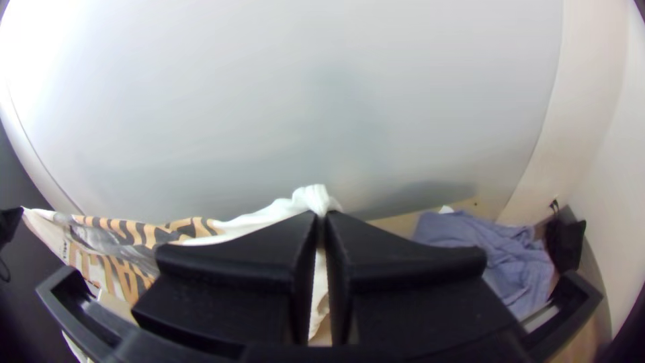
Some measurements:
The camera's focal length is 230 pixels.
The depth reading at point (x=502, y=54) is 0.332 metres.
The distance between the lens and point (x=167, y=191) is 0.505 metres.
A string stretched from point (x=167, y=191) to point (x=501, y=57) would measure 0.848 metres.
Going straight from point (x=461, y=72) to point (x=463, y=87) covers 0.036 metres.
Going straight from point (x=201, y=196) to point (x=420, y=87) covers 0.553 metres.
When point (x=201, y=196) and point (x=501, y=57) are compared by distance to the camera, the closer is point (x=501, y=57).
